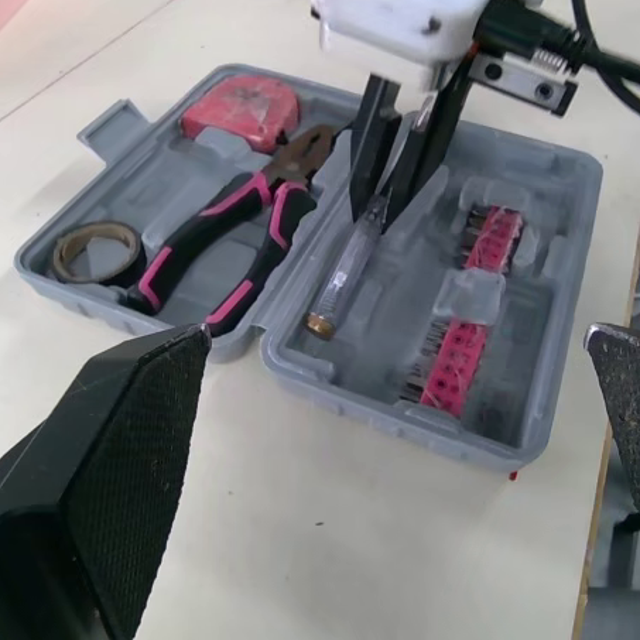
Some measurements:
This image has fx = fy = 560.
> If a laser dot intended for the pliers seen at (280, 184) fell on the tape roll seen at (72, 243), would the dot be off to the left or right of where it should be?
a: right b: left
b
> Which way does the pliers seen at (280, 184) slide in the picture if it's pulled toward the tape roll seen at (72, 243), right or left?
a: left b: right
a
